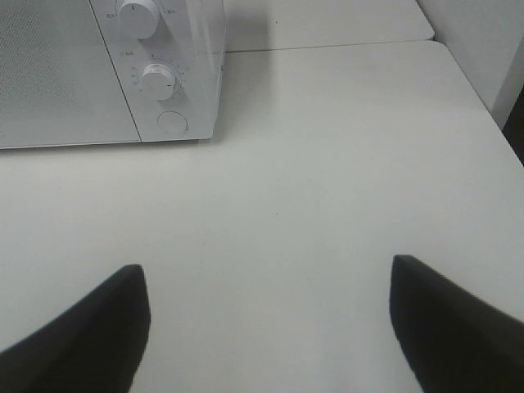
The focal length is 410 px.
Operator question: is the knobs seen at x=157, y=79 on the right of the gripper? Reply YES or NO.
NO

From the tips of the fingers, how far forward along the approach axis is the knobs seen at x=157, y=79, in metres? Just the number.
0.352

